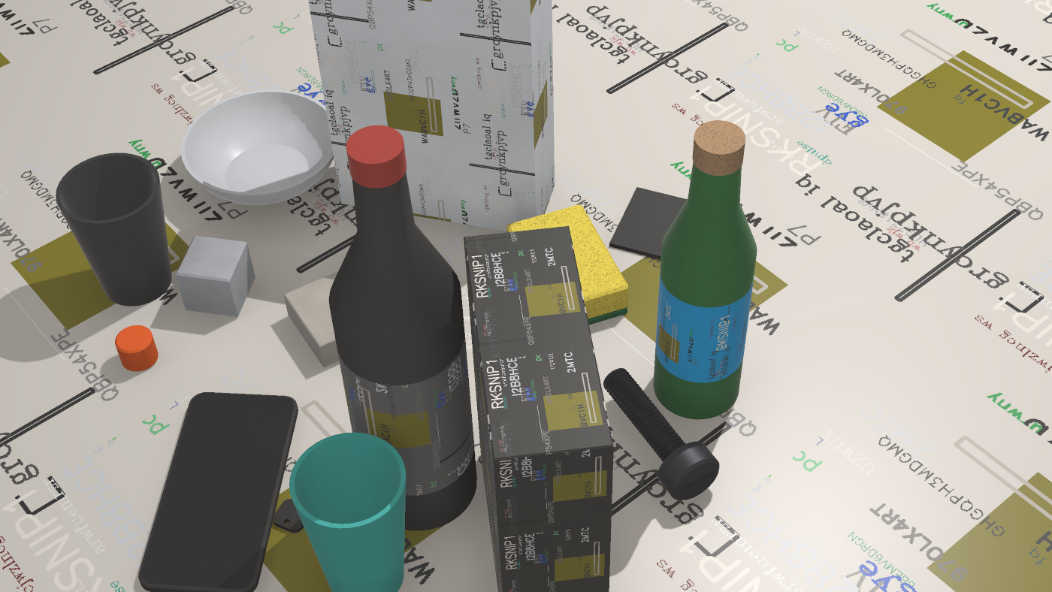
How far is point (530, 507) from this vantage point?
77.3 centimetres

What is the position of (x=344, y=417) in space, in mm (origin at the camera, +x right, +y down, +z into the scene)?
(-126, 84, 1026)

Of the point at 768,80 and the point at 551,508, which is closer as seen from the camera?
the point at 551,508

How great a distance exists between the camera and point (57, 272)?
112.7cm

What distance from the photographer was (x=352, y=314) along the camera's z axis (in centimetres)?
82.5

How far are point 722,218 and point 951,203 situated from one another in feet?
1.103

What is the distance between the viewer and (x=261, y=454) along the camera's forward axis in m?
0.996

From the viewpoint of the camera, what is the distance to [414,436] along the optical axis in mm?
888

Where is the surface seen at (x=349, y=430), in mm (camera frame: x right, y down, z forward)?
(-122, 92, 1019)

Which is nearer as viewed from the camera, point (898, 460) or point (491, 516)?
point (491, 516)

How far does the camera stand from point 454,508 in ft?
3.145

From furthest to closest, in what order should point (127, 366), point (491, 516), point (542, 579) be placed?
point (127, 366) > point (491, 516) > point (542, 579)

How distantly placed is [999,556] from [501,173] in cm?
44.0

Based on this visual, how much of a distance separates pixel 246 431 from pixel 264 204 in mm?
214

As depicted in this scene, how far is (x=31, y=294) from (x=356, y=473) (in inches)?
14.04

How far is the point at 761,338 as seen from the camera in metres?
1.065

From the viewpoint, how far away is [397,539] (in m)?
0.884
